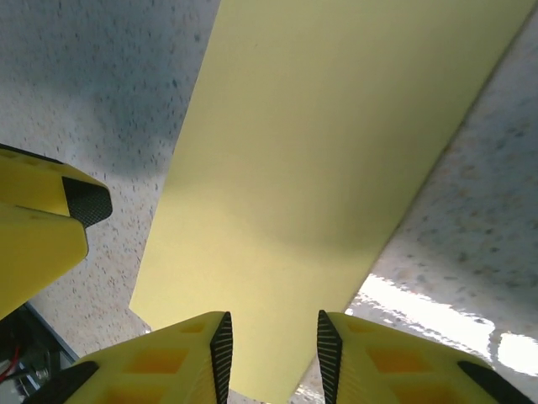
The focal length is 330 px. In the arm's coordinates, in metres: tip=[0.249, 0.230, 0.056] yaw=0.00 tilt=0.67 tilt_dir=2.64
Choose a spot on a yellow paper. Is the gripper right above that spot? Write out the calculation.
Yellow paper: pixel (329, 103)
Spot straight below the gripper: (345, 275)
Gap right in the picture ≈ -0.007 m
Gap up in the picture ≈ 0.068 m
Picture right, in the arm's axes = (cos(yaw), sin(yaw)) = (cos(0.00), sin(0.00)) = (1.000, 0.000)
Picture up, in the arm's axes = (-sin(yaw), cos(yaw)) = (0.000, 1.000)
Move = gap right * picture right + gap up * picture up = -0.007 * (1.000, 0.000) + 0.068 * (0.000, 1.000) = (-0.007, 0.068) m
Target = tip + move = (0.249, 0.230) + (-0.007, 0.068) = (0.242, 0.298) m
Length of the move = sqrt((-0.007)^2 + 0.068^2) = 0.068 m
Lined up (within 0.02 m)? 0.068 >= 0.02, so no
